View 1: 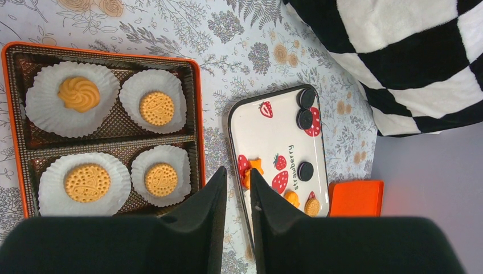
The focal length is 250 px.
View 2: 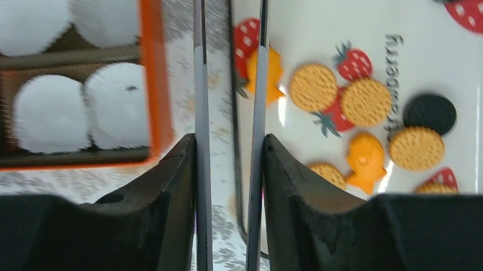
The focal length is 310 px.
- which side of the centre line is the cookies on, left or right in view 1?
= left
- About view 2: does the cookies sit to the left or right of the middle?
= right
